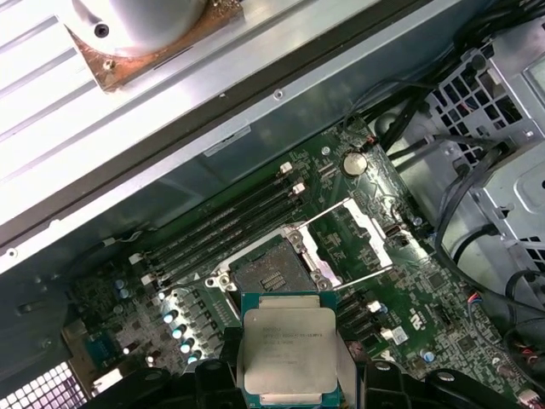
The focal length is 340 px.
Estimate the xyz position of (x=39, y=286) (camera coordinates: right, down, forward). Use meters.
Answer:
(-0.157, 0.054, 0.227)

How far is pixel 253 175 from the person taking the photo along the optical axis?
29.8 cm

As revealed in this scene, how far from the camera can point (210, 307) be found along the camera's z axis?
290mm

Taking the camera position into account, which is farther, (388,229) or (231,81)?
(231,81)

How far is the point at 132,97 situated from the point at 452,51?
28.5cm

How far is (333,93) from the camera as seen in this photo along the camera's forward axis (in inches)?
7.69

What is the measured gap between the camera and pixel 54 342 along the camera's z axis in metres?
0.239

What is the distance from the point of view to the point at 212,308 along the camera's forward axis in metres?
0.290

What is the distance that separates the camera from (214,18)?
1.041 ft

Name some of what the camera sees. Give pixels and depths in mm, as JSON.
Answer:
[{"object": "cpu cover", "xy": [372, 233], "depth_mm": 243}]

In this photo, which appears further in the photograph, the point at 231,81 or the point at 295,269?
the point at 231,81

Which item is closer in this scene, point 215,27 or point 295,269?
point 295,269

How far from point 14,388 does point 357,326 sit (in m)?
0.243

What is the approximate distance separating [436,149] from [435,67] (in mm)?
72

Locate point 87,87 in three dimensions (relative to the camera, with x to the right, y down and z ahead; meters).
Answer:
(-0.178, -0.117, 0.324)

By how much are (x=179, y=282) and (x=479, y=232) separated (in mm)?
267

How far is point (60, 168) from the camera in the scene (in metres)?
0.318

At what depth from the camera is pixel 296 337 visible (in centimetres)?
15.4
